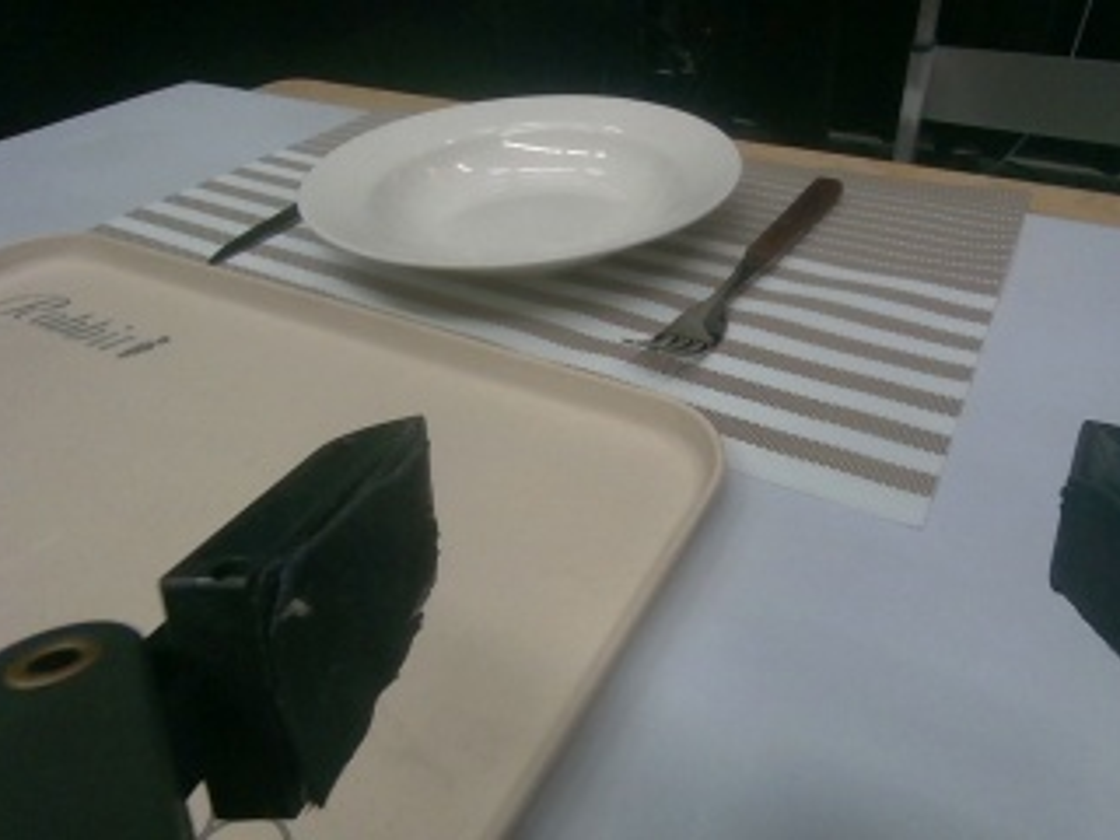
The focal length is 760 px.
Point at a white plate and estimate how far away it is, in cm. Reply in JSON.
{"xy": [505, 183], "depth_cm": 42.4}
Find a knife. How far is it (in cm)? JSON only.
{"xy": [278, 225], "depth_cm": 40.4}
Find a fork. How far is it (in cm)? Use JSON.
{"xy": [687, 341], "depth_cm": 31.1}
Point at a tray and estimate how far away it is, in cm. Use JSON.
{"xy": [124, 411], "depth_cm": 28.3}
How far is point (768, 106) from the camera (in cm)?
194.6
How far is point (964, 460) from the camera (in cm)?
25.6
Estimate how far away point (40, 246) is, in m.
0.371
